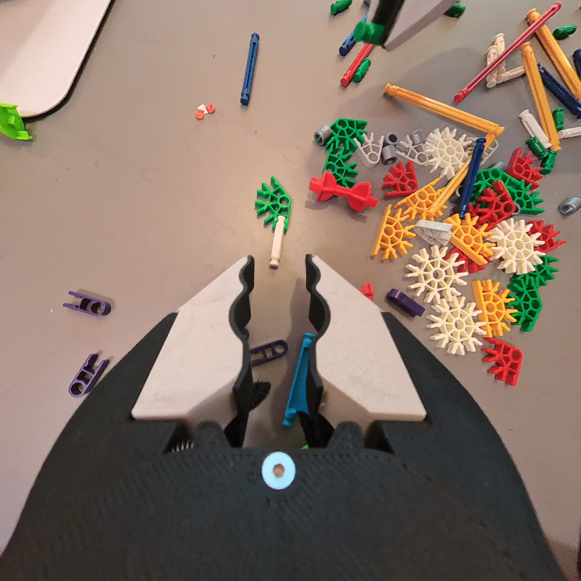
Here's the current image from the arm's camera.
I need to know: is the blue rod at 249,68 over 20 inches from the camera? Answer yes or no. No.
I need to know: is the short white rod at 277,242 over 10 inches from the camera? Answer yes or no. No.
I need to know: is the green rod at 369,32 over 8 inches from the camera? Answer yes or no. No.
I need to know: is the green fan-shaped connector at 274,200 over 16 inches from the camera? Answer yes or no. No.
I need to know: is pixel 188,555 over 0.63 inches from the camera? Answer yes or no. Yes.
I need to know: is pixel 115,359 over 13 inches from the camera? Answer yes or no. No.
